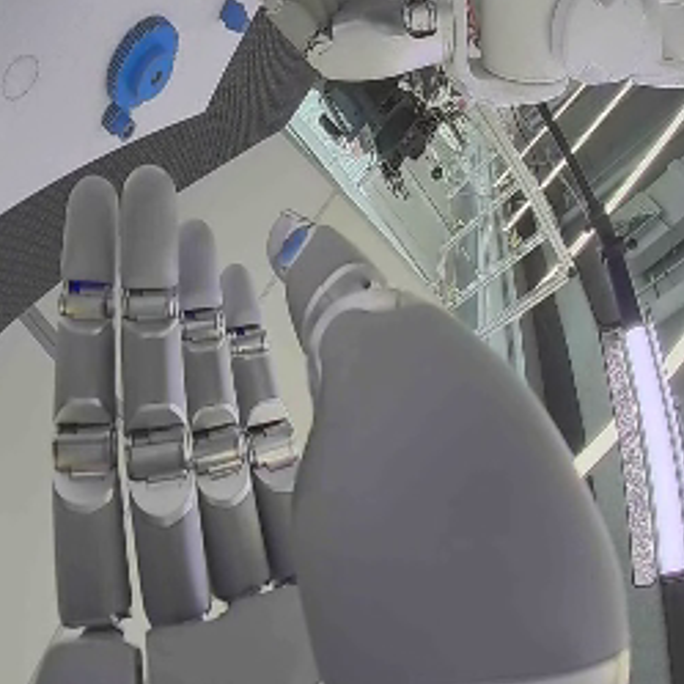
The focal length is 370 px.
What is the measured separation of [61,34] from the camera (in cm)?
14.7

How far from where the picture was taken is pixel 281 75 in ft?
1.78

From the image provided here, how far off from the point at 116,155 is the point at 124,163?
1.11 inches

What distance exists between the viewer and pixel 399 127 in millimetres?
1951

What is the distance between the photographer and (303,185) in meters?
1.38

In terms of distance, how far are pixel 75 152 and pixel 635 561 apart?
79.9 centimetres

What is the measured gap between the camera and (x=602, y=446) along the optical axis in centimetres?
131.8

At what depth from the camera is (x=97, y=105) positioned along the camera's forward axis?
0.725ft

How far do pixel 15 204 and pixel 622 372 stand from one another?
839 millimetres

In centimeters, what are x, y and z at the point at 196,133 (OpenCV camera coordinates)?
(-18.7, -21.8, 43.2)

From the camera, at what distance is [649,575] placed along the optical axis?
0.41 meters

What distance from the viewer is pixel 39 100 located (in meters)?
0.17

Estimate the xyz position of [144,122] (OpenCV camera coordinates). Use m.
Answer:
(-0.187, -0.170, 0.302)

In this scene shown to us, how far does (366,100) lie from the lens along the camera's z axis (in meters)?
1.82

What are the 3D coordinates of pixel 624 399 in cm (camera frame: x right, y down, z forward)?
(50.4, 7.7, 54.6)
